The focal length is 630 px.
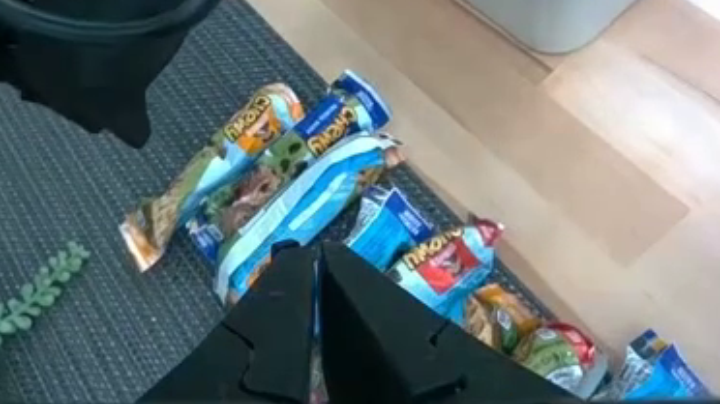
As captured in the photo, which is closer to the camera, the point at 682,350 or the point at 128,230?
the point at 682,350

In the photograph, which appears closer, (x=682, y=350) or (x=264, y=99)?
(x=682, y=350)

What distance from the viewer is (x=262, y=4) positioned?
1.332 feet

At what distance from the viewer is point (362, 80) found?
36.1 centimetres

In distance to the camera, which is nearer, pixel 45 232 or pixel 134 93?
pixel 134 93

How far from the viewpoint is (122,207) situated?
38.3 cm

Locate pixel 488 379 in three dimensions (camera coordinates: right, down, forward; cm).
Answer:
(1.2, 1.7, 6.6)

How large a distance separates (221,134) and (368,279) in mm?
287

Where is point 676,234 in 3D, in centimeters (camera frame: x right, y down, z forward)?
(14.9, 1.5, 32.7)

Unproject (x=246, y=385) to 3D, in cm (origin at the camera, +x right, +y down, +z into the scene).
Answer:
(-1.1, 1.8, 6.1)

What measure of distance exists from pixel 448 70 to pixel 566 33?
0.066 m

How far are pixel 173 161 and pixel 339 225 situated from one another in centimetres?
11.8

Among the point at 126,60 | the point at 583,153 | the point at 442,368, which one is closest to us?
the point at 442,368

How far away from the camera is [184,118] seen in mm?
392

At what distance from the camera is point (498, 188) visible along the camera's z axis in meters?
0.347

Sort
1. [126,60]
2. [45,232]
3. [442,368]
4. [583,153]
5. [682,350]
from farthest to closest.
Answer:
[45,232]
[583,153]
[682,350]
[126,60]
[442,368]

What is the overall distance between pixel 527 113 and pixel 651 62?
67mm

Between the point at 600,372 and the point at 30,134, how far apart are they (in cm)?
37.3

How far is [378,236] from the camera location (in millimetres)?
329

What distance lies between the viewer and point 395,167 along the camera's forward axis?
0.359 m

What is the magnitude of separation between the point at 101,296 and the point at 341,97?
18.8cm

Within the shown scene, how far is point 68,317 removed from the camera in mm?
368

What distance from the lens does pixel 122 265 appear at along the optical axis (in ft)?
1.220
